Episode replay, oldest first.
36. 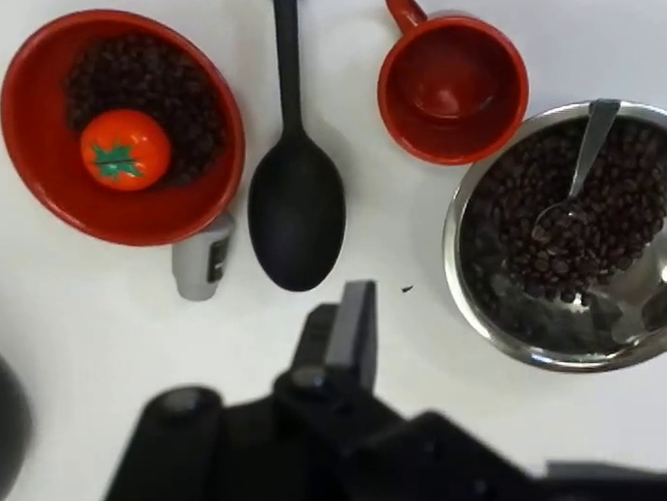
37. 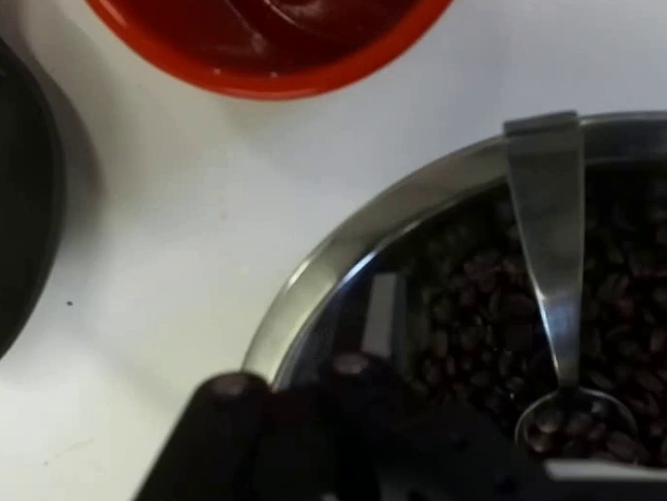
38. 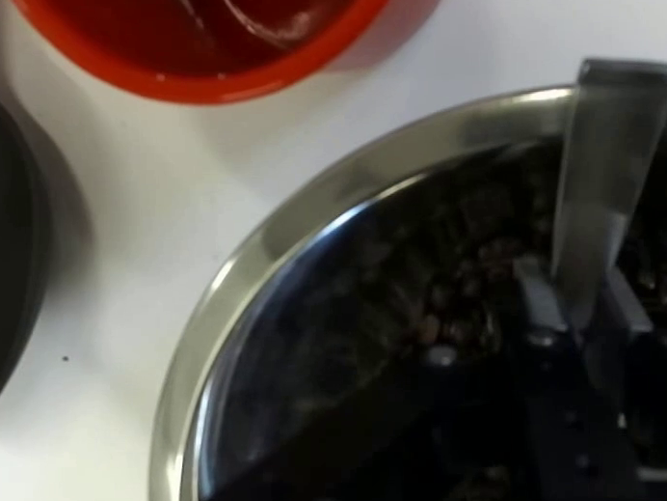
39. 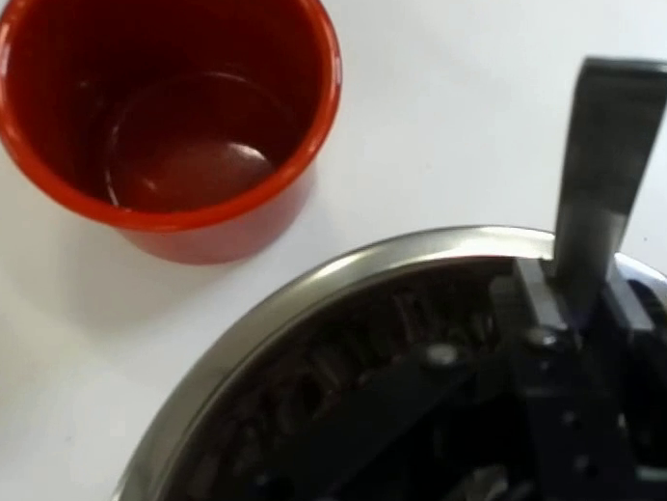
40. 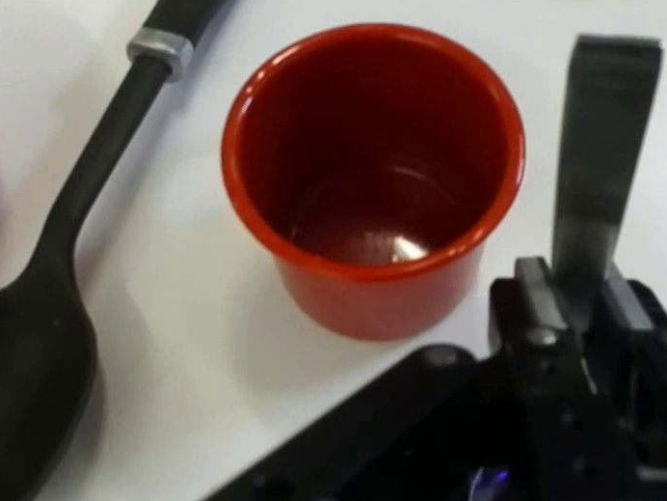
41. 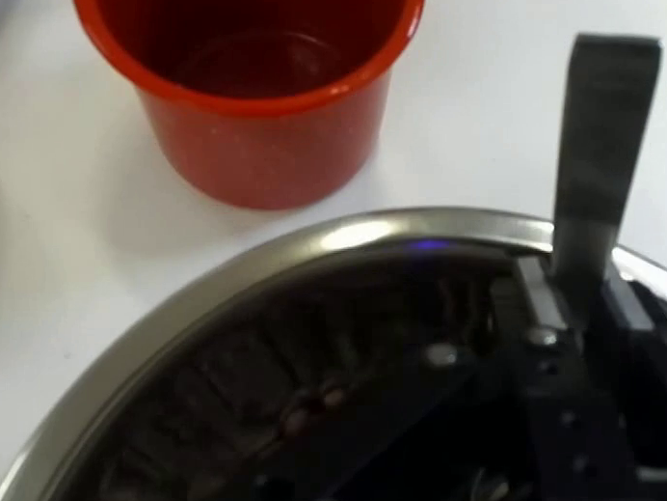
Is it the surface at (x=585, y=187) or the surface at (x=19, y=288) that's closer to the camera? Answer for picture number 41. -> surface at (x=585, y=187)
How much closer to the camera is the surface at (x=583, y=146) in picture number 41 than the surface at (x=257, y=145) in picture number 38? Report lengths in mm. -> 96
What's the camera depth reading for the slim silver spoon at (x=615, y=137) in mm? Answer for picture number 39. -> 124
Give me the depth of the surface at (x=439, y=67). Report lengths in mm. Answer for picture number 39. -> 291
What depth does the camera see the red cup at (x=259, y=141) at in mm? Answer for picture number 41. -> 190
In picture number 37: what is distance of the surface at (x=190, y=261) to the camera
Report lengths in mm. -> 262
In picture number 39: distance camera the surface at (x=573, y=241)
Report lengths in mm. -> 141
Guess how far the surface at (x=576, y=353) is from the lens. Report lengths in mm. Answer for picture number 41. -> 120
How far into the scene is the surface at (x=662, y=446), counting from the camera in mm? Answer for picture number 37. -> 200
